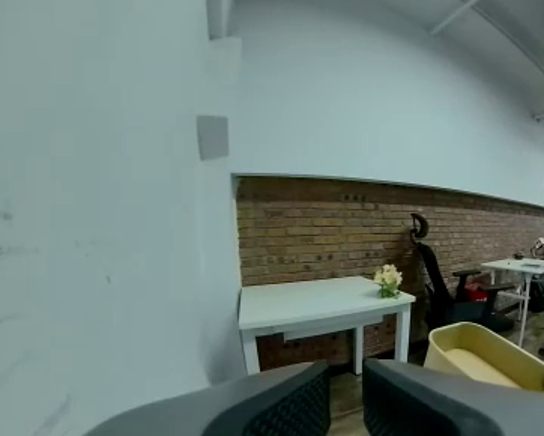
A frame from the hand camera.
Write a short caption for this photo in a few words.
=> White table against a brick wall
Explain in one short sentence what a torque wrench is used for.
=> A torque wrench is used to tighten bolts or nuts to a specific torque.
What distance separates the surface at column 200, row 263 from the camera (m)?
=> 1.23
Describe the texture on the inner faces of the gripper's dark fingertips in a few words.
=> A raised, crosshatched grid texture
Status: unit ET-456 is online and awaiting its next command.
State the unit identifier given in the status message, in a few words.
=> Unit ET-456
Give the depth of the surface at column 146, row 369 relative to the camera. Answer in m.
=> 0.44
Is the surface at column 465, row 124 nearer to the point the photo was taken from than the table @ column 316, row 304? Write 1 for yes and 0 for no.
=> 0
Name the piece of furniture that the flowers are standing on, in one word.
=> Table
